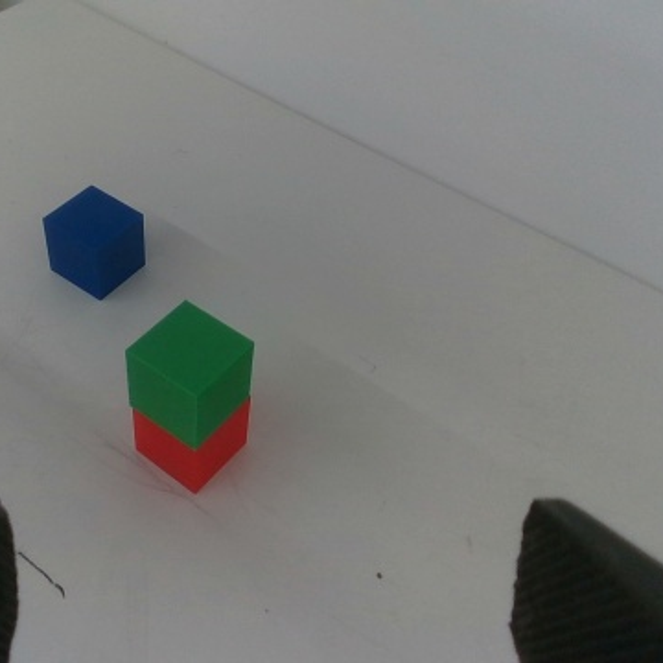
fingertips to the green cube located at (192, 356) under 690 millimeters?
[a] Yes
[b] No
a
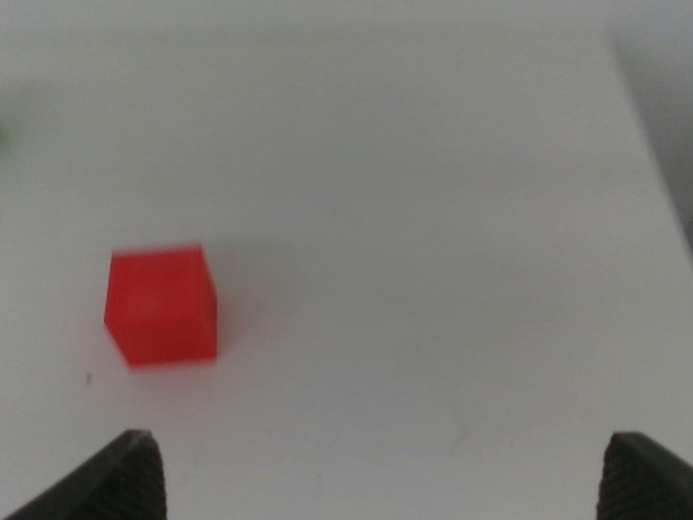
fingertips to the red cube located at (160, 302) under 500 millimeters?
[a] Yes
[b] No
a
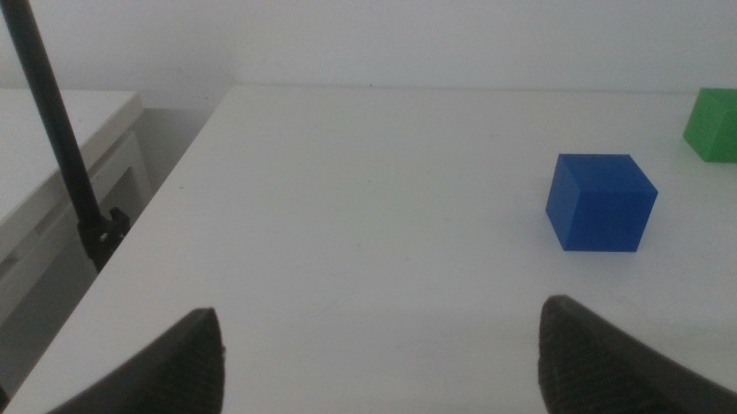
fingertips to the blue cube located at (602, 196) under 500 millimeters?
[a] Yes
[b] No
a
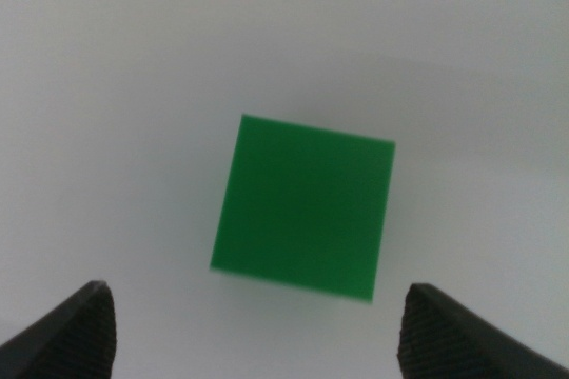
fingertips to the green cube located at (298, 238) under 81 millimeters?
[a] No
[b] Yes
b
